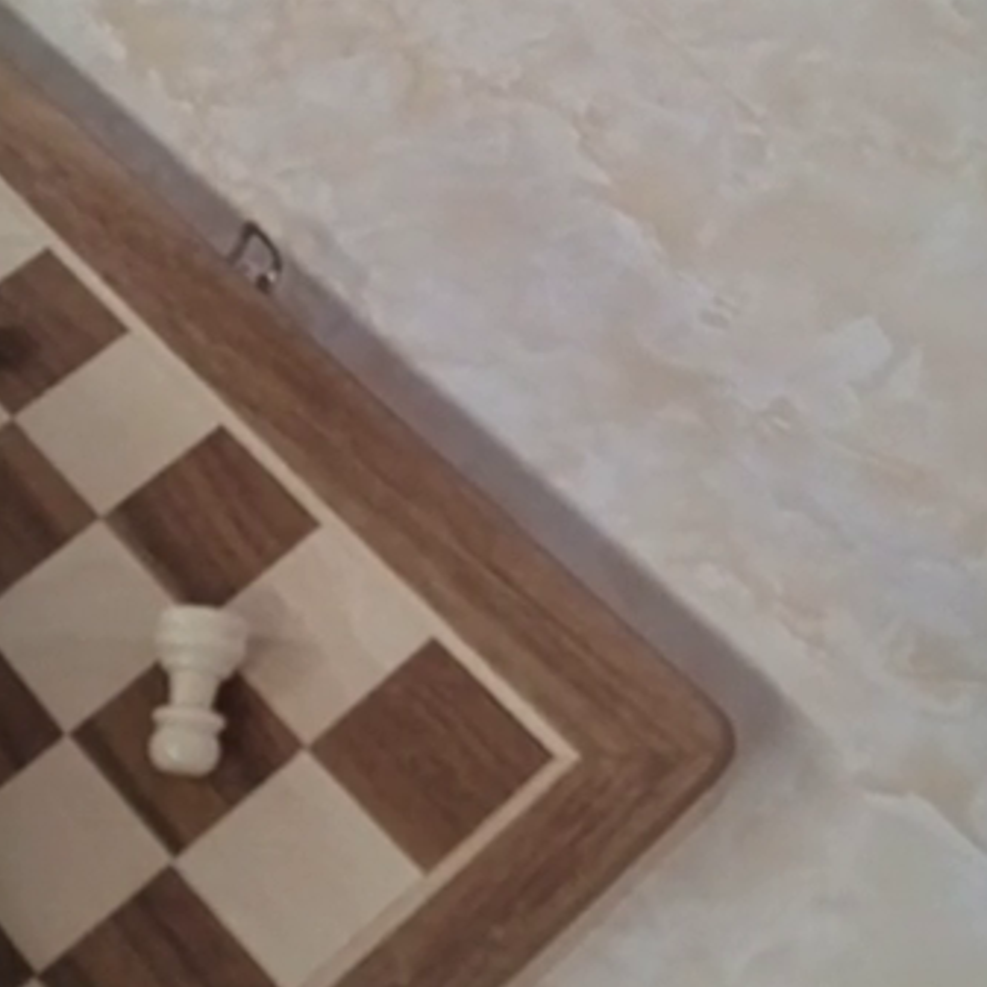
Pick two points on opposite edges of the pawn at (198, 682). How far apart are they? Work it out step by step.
True size: about 2.8 cm
Edges: (194, 775), (202, 610)
Apparent size = sqrt((202 - 194)^2 + (775 - 610)^2) = 165 px
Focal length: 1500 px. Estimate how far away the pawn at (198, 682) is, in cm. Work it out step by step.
Depth = focal length * true size / apparent size = 1500 * 2.8 / 165 = 25.5 cm
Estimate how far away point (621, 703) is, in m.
0.255
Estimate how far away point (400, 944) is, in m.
0.233
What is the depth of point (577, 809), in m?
0.245
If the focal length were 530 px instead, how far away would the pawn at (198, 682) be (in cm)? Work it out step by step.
Depth = focal length * true size / apparent size = 530 * 2.8 / 165 = 9.0 cm
